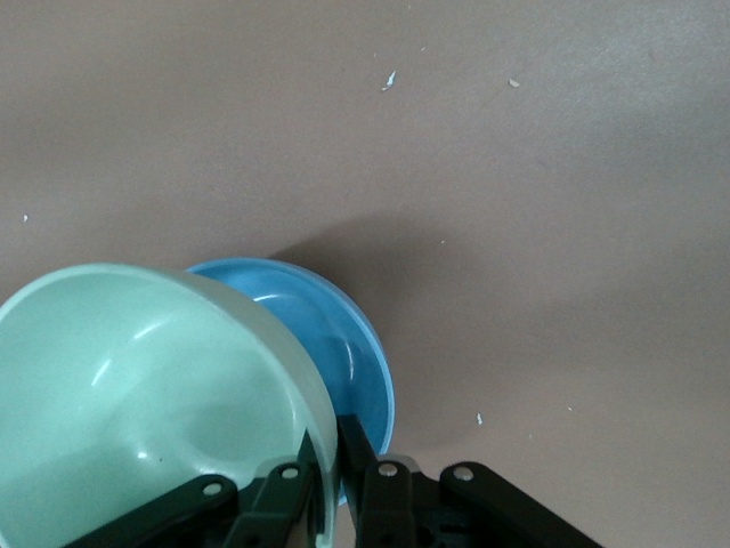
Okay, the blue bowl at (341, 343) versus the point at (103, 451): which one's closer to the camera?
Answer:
point at (103, 451)
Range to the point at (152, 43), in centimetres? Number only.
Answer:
23.3
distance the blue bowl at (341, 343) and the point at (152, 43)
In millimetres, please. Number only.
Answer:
188
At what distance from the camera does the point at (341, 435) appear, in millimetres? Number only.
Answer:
142
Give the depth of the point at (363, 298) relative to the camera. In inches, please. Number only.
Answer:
9.7
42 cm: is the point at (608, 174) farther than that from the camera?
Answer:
nope
